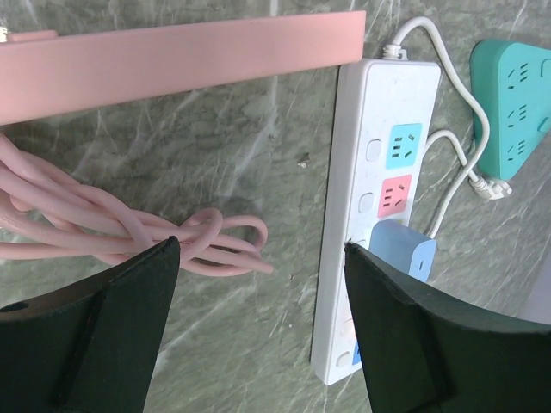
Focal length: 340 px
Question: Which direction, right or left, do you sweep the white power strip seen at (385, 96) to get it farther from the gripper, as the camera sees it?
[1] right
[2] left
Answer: [1] right

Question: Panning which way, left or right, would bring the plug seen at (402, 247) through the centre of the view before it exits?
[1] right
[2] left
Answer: [1] right

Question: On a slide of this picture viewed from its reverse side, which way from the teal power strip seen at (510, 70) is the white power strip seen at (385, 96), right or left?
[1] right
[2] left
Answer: [1] right

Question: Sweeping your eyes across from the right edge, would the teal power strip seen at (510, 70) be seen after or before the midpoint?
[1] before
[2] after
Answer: [1] before

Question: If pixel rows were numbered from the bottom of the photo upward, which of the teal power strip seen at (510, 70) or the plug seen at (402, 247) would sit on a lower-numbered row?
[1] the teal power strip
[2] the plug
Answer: [2] the plug

